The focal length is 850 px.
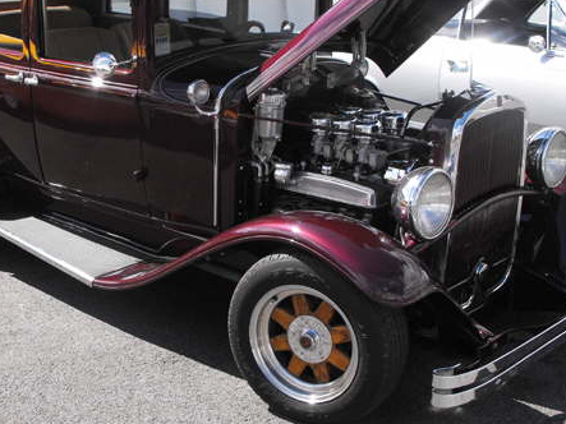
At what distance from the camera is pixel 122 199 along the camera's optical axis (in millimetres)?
4324

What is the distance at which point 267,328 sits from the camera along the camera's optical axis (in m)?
3.55

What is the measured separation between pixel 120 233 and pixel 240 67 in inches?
43.1

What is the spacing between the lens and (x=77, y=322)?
4.31 metres

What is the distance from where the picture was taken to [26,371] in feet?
12.5

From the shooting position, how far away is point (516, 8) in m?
6.81

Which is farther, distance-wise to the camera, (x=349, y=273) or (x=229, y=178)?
(x=229, y=178)

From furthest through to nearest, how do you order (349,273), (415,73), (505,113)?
(415,73), (505,113), (349,273)

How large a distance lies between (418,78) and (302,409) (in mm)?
4291

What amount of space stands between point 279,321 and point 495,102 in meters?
1.32

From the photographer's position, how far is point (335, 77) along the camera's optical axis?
164 inches

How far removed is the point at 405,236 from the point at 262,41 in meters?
1.48

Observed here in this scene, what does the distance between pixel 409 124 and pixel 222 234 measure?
123 cm

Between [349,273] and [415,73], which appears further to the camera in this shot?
[415,73]

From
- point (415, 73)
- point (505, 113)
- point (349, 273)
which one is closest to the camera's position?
point (349, 273)

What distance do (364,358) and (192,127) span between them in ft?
4.38

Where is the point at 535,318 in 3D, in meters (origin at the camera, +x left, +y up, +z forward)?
(-1.21, -0.51, 4.22)

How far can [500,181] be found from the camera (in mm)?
3943

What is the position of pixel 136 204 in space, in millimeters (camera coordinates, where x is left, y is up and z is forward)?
(740, 35, 4272)

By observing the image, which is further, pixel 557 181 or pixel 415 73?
pixel 415 73

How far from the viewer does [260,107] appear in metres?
3.76

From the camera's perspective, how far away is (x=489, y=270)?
13.2 ft

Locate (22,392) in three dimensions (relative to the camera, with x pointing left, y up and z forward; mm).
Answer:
(1116, -775, 3637)
